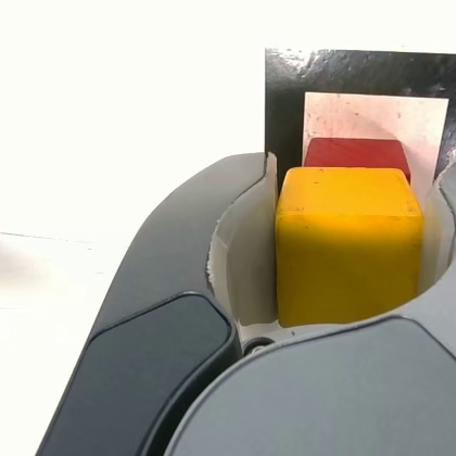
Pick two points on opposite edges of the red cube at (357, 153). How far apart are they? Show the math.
True size ≈ 4.2 cm
Opposite edges: (308, 146), (407, 161)
Size in the image = sqrt((407 - 308)^2 + (161 - 146)^2) = 100 px
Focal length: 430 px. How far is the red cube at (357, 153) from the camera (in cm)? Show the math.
Depth = focal length * true size / size in the image = 430 * 4.2 / 100 = 18.1 cm
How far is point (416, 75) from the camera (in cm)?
17.8
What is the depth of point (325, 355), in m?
0.058
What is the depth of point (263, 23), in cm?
17.8
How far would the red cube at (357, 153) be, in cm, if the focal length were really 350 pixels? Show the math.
Depth = focal length * true size / size in the image = 350 * 4.2 / 100 = 14.7 cm
